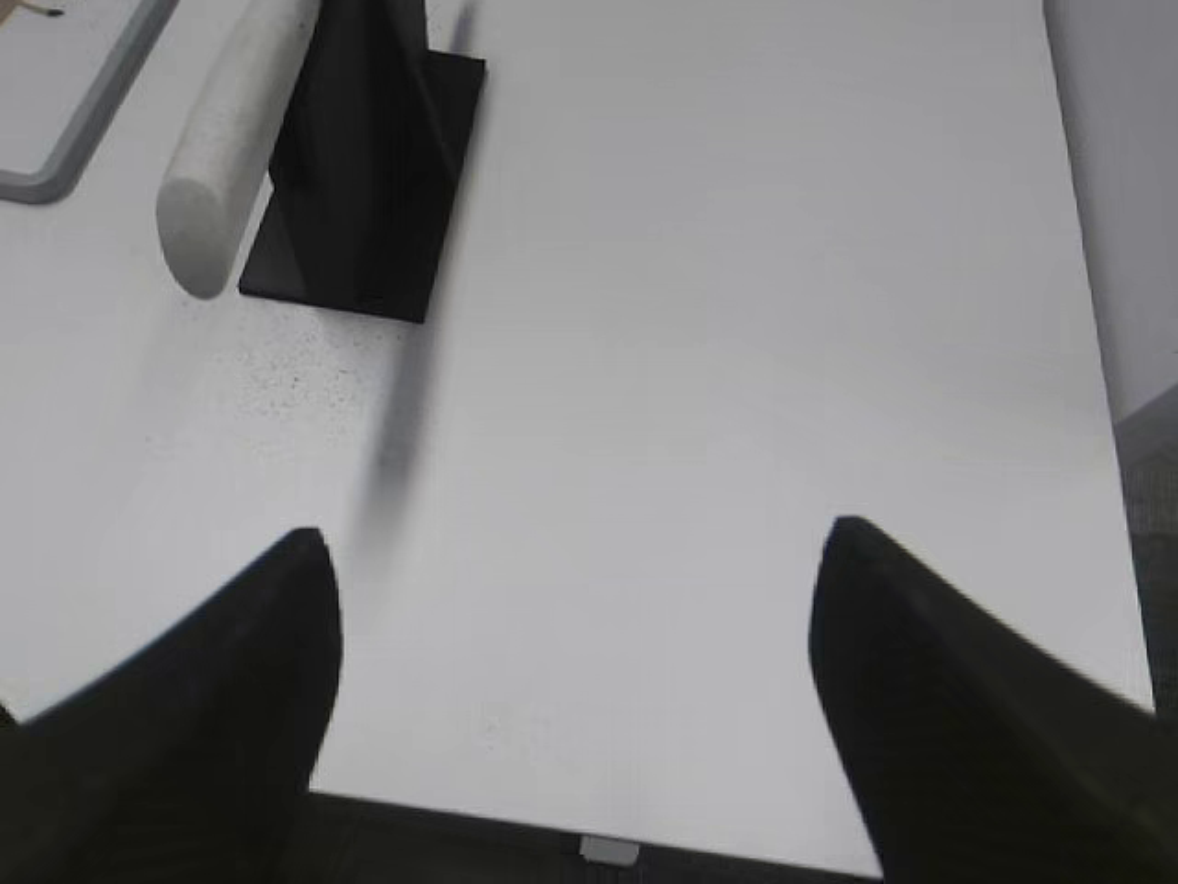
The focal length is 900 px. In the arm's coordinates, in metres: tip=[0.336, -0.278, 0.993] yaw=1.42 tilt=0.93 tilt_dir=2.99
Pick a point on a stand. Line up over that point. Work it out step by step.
Stand: pixel (369, 185)
Spot straight below the gripper: (577, 789)
Gap right in the image ≈ -0.082 m
Gap up in the image ≈ 0.223 m
Image right, in the arm's axes = (cos(yaw), sin(yaw)) = (cos(1.42), sin(1.42)) = (0.150, 0.989)
Image up, in the arm's axes = (-sin(yaw), cos(yaw)) = (-0.989, 0.150)
Move = gap right · image right + gap up · image up = -0.082 · (0.150, 0.989) + 0.223 · (-0.989, 0.150) = (-0.233, -0.048) m
Target = tip + move = (0.336, -0.278) + (-0.233, -0.048) = (0.103, -0.326) m
Length of the move = √((-0.233)² + (-0.048)²) = 0.238 m
Lined up before the move (within 0.02 m)? 0.238 ≥ 0.02, so no
